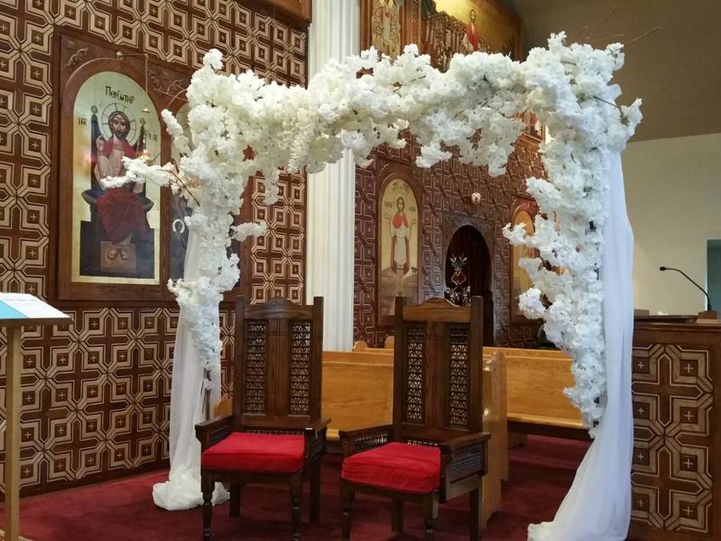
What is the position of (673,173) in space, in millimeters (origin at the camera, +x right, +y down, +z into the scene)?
(5333, -1650, 12728)

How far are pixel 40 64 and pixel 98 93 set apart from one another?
49cm

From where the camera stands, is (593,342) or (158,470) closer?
(593,342)

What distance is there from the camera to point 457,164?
10307 millimetres

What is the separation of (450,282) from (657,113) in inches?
191

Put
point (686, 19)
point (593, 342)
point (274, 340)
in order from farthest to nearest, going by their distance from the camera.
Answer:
point (686, 19)
point (274, 340)
point (593, 342)

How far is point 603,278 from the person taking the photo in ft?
12.8

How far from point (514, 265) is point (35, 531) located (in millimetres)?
8689

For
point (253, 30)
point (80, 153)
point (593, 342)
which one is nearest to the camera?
point (593, 342)

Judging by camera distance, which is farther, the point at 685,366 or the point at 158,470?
the point at 158,470

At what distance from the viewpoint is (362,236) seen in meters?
8.45

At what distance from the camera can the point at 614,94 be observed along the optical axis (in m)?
3.82

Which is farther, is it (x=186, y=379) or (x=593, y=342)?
(x=186, y=379)

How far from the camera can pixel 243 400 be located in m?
4.62

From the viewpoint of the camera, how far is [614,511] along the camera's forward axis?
3.83m

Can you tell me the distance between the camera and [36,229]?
17.0 ft

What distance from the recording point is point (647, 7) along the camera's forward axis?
35.0ft

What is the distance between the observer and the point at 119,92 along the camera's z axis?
5.77m

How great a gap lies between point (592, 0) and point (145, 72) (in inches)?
301

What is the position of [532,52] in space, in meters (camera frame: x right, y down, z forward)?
(0.89, -1.13, 3.86)

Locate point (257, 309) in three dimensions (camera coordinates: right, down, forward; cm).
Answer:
(-64, 25, 466)

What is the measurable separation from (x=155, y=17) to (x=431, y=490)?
4429 mm

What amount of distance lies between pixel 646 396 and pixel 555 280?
844mm
